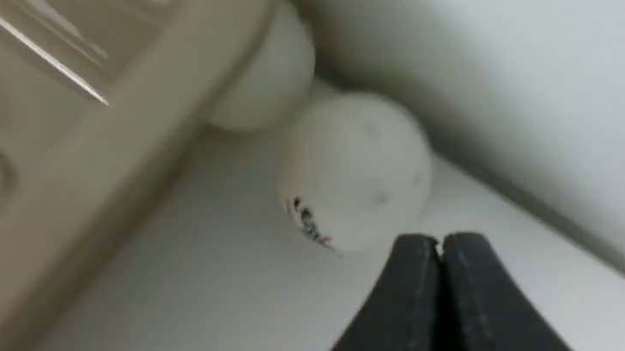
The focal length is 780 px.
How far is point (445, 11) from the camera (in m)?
0.185
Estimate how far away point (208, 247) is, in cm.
21.4
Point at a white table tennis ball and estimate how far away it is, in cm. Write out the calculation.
Location: (358, 164)
Opposite edges: (340, 251), (374, 94)
Size in pixels = √((374 - 340)² + (251 - 94)²) = 161 px
Physical size ≈ 4.7 cm
Depth = focal length · physical size / size in pixels = 780 · 4.7 / 161 = 22.8 cm
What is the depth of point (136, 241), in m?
0.213
